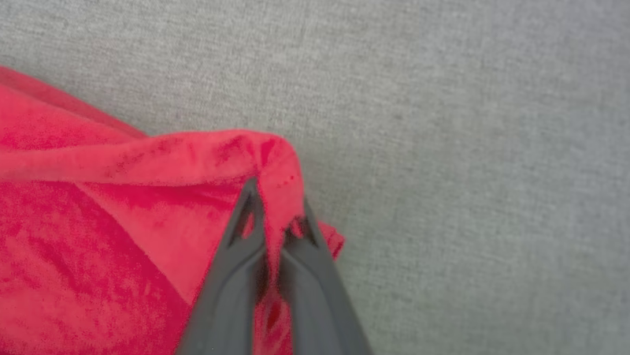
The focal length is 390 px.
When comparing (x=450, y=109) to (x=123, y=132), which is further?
(x=450, y=109)

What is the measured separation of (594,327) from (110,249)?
19.2 cm

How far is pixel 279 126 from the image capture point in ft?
0.514

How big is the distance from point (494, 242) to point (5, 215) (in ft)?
0.643

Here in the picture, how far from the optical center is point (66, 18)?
154mm

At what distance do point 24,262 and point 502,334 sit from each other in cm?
19.1

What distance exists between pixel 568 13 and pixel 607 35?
19mm

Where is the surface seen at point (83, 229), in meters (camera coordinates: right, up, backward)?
(-0.091, -0.021, -0.143)

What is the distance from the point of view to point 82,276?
14.1 cm

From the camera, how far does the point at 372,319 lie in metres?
0.155

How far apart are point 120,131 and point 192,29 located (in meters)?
0.055

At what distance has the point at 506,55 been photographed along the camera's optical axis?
0.559 ft

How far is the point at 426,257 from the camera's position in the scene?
15.8 cm

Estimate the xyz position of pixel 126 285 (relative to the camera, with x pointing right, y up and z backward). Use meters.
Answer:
(-0.073, -0.042, -0.142)

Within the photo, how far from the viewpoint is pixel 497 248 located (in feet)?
0.529

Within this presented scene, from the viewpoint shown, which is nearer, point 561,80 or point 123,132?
point 123,132

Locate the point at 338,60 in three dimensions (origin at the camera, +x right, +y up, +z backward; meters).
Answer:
(0.009, 0.049, -0.163)

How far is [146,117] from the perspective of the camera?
0.498 feet

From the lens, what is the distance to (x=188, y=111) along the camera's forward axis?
0.505 feet

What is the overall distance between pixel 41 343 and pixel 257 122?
0.396 ft

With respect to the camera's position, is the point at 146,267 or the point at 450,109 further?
the point at 450,109
